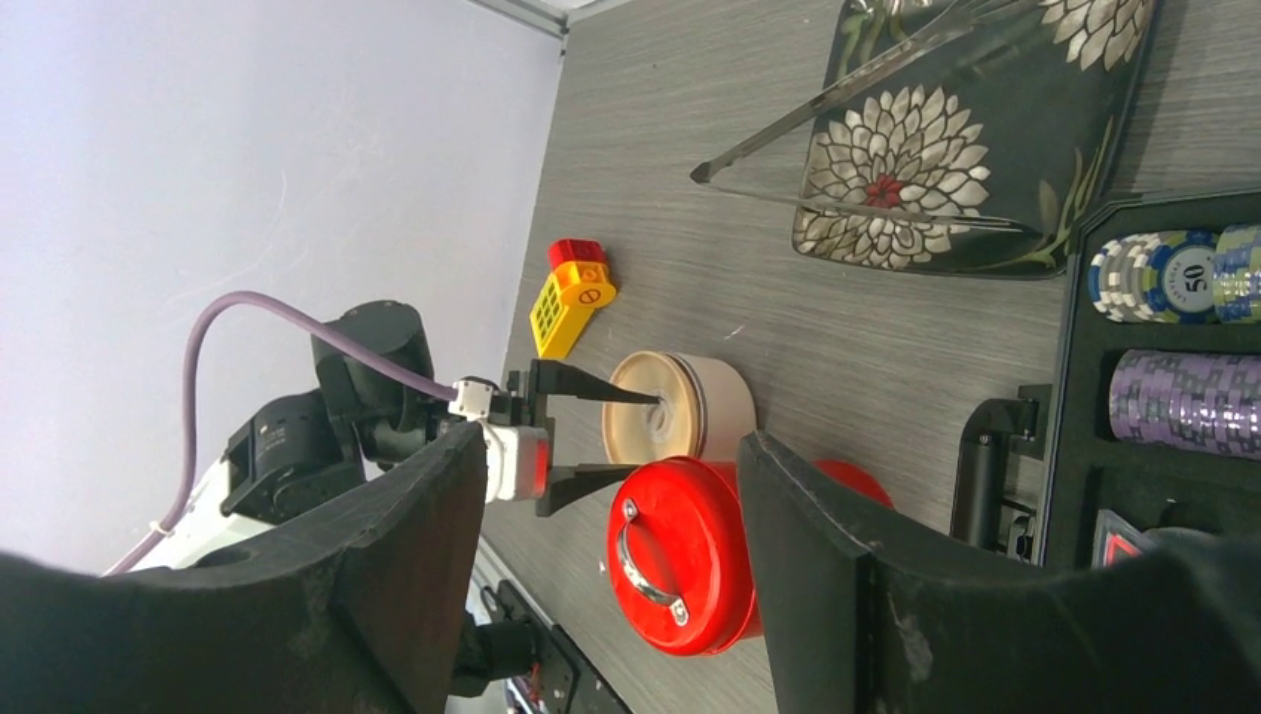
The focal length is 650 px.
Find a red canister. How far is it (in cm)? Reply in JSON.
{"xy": [680, 571], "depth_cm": 33.9}
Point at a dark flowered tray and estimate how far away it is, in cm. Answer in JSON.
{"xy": [979, 134], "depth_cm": 38.3}
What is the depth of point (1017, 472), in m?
0.351
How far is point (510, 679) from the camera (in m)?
0.795
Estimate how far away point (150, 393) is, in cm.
76.0
